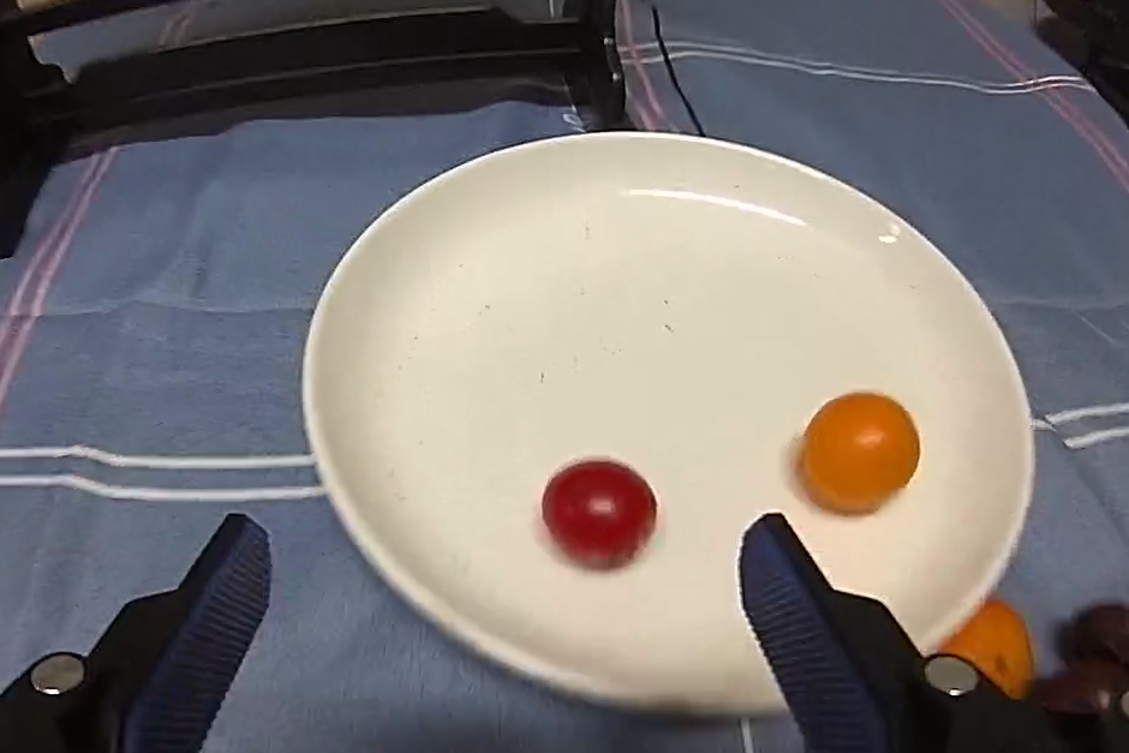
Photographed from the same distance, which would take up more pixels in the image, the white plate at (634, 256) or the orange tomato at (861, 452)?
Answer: the white plate
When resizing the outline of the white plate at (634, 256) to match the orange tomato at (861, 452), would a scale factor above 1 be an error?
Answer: yes
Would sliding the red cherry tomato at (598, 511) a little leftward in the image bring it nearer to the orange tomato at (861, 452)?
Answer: no
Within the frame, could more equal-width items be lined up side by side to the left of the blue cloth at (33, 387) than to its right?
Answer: no
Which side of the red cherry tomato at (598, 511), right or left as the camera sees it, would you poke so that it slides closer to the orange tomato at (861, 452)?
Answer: left
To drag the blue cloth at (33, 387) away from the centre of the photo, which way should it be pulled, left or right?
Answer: left
